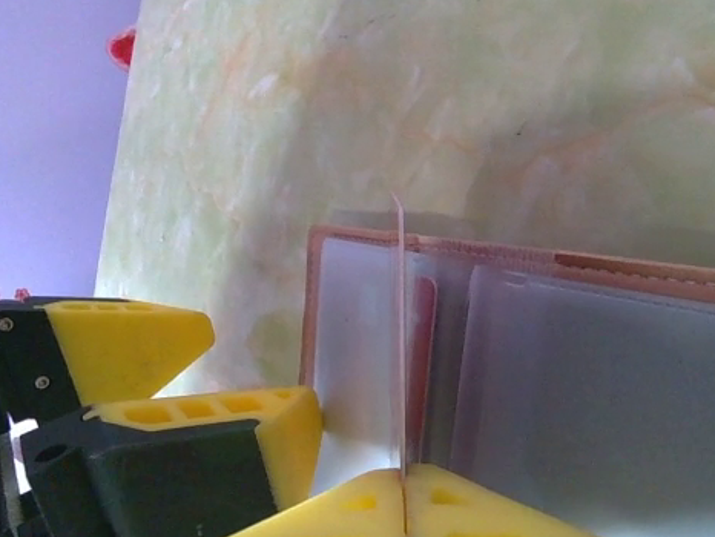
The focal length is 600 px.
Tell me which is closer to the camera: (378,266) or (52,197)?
(378,266)

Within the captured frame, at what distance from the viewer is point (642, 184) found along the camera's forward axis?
0.108 meters

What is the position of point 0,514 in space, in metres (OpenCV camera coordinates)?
(-0.083, 0.057, 0.143)

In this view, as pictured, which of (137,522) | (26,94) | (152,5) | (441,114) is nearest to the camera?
(137,522)

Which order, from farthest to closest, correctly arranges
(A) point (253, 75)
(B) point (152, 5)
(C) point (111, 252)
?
(C) point (111, 252), (B) point (152, 5), (A) point (253, 75)

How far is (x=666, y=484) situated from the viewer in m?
0.094

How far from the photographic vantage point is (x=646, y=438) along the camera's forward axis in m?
0.098

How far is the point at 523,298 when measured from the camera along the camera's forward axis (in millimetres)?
121

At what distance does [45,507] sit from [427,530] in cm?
9.0

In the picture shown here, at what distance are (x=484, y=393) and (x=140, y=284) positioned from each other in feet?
1.073

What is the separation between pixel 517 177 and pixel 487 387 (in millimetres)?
48

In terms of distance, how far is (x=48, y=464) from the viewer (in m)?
0.123

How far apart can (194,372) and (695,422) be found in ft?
0.823

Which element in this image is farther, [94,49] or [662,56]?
[94,49]

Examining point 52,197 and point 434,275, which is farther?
point 52,197

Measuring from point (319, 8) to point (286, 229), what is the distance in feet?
0.277

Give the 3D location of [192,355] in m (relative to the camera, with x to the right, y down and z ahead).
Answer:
(-0.069, 0.037, 0.257)

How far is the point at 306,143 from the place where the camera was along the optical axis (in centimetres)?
22.4

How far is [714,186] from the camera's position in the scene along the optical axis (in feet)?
0.316

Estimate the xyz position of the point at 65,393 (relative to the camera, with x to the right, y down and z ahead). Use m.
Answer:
(-0.111, 0.047, 0.233)

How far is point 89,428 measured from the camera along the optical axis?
133mm

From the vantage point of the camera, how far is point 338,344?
6.96 inches

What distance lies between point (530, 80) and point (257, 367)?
0.156 meters
